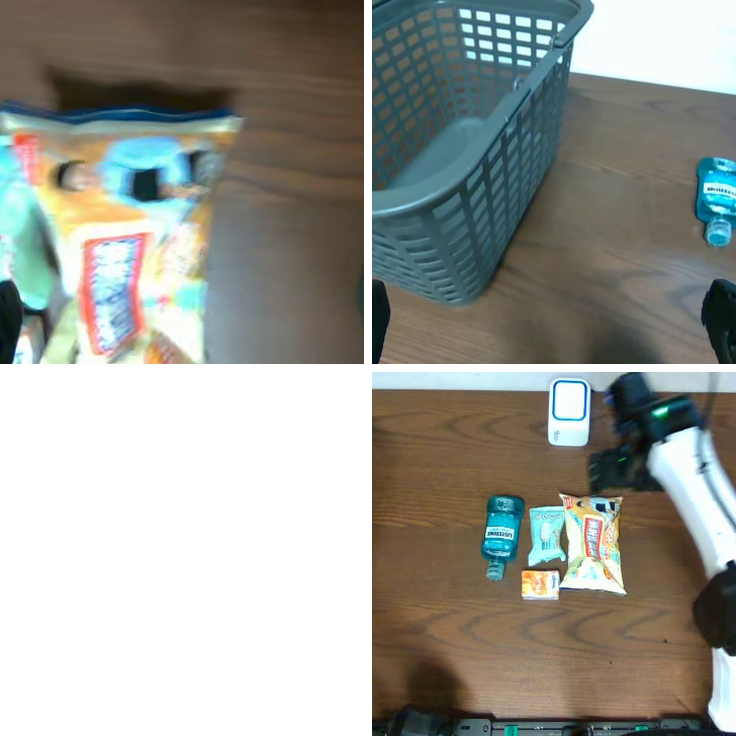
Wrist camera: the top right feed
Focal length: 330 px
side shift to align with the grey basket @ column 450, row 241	79 mm to the left.
